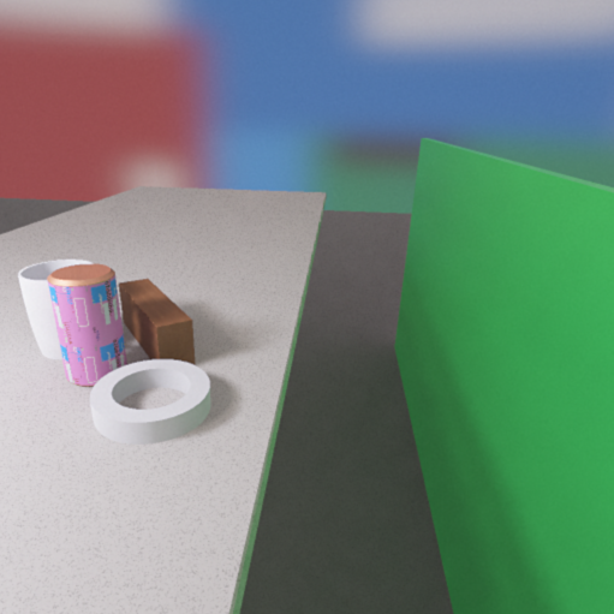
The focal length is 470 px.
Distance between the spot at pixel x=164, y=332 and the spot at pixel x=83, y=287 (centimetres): 9.8
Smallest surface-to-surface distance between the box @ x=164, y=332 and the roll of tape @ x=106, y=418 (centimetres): 0.9
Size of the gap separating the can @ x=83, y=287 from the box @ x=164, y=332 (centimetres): 2.9
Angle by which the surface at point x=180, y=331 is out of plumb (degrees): 0
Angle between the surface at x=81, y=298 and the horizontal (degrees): 90
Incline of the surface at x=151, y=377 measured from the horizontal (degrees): 90
